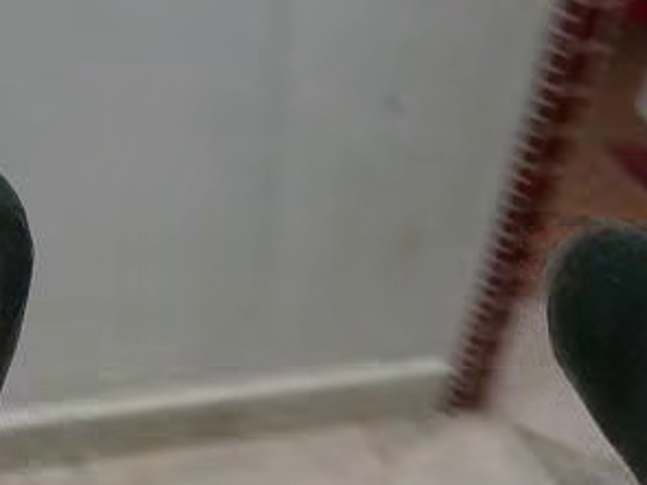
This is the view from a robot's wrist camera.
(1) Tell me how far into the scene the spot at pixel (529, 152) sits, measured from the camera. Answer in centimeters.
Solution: 104.0 centimeters.
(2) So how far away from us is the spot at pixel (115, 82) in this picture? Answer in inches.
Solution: Looks like 33.6 inches.
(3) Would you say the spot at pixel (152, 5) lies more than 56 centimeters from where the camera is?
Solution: Yes.
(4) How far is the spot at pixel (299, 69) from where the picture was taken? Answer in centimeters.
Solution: Close to 90.7 centimeters.
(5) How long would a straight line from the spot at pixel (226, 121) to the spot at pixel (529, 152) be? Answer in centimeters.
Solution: Around 35.7 centimeters, point to point.
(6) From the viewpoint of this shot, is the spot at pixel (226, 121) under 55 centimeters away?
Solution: No.
